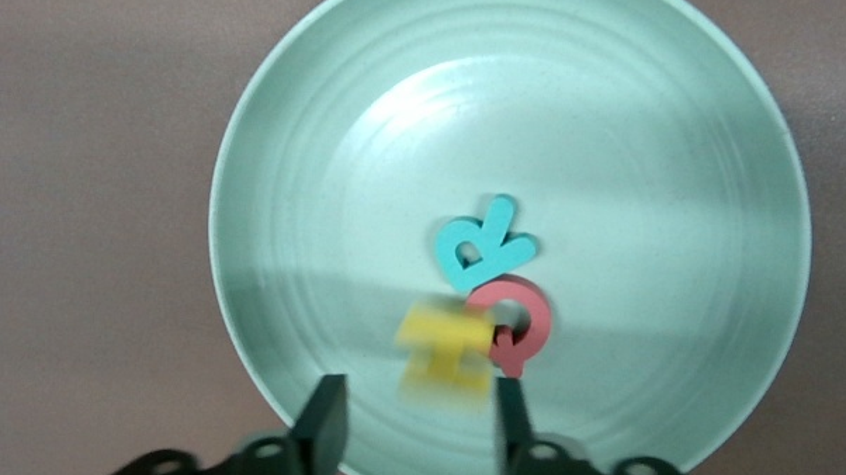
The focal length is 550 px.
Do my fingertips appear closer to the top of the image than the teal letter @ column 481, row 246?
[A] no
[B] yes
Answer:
[A] no
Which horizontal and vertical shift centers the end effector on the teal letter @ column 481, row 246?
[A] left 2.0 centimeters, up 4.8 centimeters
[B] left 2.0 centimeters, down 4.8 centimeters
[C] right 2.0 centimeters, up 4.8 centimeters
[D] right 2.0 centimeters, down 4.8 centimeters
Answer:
[C] right 2.0 centimeters, up 4.8 centimeters
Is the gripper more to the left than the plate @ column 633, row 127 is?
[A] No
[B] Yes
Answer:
[B] Yes
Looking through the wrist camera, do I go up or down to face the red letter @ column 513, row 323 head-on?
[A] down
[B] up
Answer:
[B] up
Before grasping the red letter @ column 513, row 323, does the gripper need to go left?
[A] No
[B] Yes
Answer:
[A] No
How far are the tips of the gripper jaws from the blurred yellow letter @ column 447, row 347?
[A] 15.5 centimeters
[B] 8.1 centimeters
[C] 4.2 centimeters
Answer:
[C] 4.2 centimeters
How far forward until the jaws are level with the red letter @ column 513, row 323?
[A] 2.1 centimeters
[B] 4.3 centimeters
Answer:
[B] 4.3 centimeters
